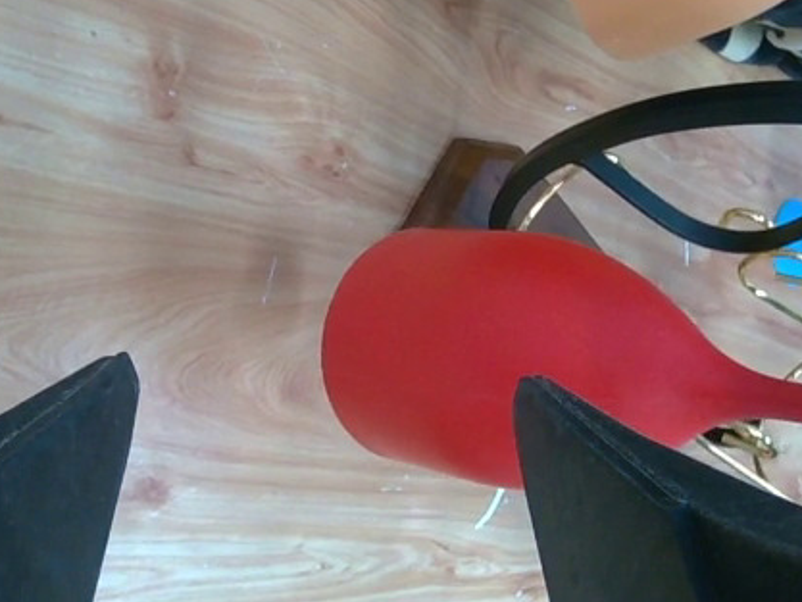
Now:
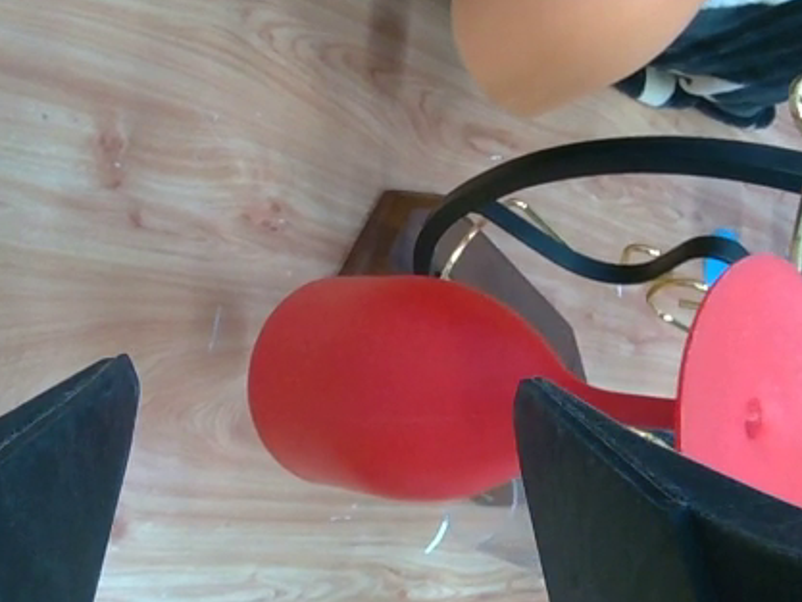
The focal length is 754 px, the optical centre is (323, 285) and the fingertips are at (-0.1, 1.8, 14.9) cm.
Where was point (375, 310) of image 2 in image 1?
[477, 270]
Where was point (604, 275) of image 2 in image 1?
[716, 242]
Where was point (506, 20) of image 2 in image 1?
out of view
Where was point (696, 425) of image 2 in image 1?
out of view
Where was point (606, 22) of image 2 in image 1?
out of view
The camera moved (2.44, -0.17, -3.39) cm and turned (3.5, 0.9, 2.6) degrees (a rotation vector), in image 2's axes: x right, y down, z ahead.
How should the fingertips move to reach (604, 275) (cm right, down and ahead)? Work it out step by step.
Same point in image 1: (716, 242)
Lens distortion: small
Without the rotation = (716, 242) rotated by (-3.5, -0.9, -2.6) degrees = (699, 271)
Shift in x = 699 − 604 = 95 px
Pixels from centre = 699 − 323 = 376 px
Depth = (focal length × move right − pixels from centre × move ahead) ÷ shift = (754 × 2.44 − 376 × (-3.39)) ÷ 95 = (1839.76 − (-1274.64)) ÷ 95 = 3114.4 ÷ 95 = 32.8 cm
Right of the camera = (x − centre x) × depth ÷ focal length = (604 − 323) × 32.8 ÷ 754 = 12.2 cm
Down from the camera = (y − centre y) × depth ÷ focal length = (275 − 285) × 32.8 ÷ 754 = -0.4 cm
From the fingertips = (right, down, depth) − fingertips = (12.2, -0.4, 32.8) − (-0.1, 1.8, 14.9) = (12.3, -2.2, 17.9) cm
Is that point where the fingertips would close? no
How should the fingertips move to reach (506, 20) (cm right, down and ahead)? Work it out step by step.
Same point in image 1: out of view, so can't triangulate
Estimated depth ≈ 32.5 cm
Right of the camera = (x − centre x) × depth ÷ focal length = (506 − 323) × 32.5 ÷ 754 = 7.9 cm
Down from the camera = (y − centre y) × depth ÷ focal length = (20 − 285) × 32.5 ÷ 754 = -11.4 cm
From the fingertips = (right, down, depth) − fingertips = (7.9, -11.4, 32.5) − (-0.1, 1.8, 14.9) = (8.0, -13.2, 17.6) cm
Is that point where the fingertips would close? no
